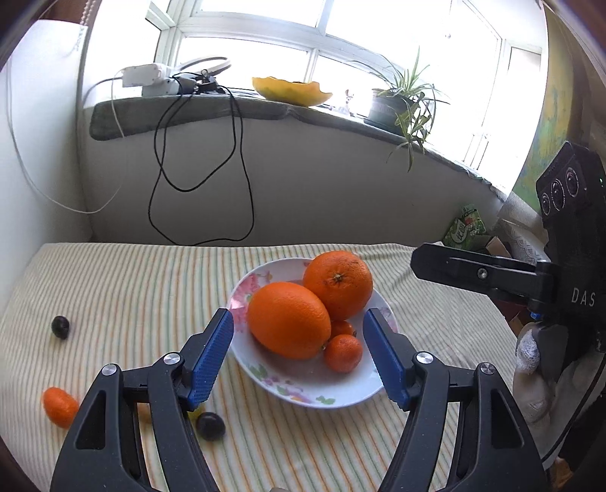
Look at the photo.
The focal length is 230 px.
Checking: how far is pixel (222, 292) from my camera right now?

About 25 centimeters

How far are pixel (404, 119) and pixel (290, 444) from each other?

About 59 centimeters

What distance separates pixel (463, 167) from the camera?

About 61 centimeters

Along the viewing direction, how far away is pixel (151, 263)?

About 25 centimeters

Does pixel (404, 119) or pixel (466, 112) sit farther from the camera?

Pixel (466, 112)

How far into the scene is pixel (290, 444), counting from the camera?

About 14 centimeters

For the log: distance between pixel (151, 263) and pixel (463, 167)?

About 88 centimeters

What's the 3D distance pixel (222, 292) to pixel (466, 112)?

About 209 centimeters

